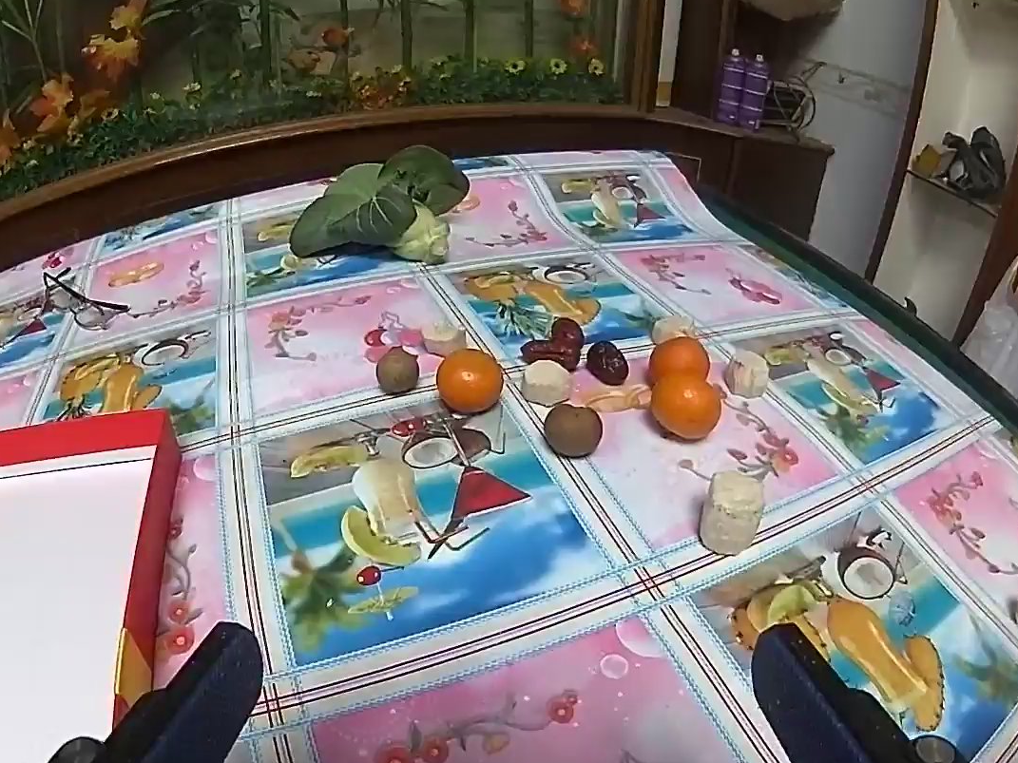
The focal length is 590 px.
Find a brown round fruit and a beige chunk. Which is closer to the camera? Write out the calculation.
Brown round fruit: at (570, 429), depth ≈ 24.9 cm
Beige chunk: at (734, 502), depth ≈ 21.2 cm
Compare the depths: 21.2 < 24.9
Closer: beige chunk
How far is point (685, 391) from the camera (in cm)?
25.8
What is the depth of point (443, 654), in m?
0.18
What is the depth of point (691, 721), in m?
0.17
